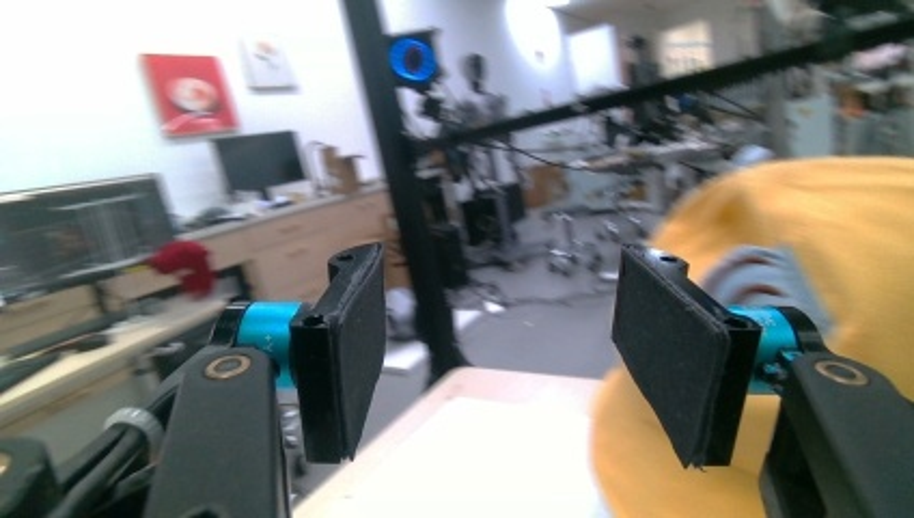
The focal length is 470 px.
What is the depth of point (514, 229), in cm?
426.3
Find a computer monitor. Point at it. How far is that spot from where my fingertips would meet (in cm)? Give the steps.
Where the fingertips would meet: pixel (497, 289), depth ≈ 11.4 cm
Computer monitor: pixel (257, 156), depth ≈ 324.3 cm
Forward = object depth - fingertip depth = 324.3 - 11.4 = 312.9 cm
Right of the fingertips ≈ -139.9 cm
Down from the fingertips ≈ -71.9 cm
Distance = sqrt(forward^2 + right^2 + down^2) = sqrt(312.9^2 + (-139.9)^2 + (-71.9)^2) = 350.2 cm
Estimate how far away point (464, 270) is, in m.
3.635
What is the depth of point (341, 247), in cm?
327.5
